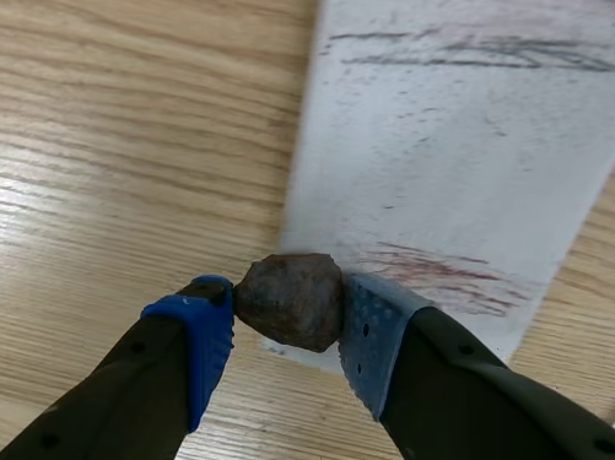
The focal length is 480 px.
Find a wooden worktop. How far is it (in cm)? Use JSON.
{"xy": [59, 180], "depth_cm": 12.9}
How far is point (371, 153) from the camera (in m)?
0.104
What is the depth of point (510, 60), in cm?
9.0
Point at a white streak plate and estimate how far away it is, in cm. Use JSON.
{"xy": [438, 157], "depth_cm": 10.3}
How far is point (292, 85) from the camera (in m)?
0.107
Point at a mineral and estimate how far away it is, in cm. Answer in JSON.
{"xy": [291, 299], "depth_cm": 13.3}
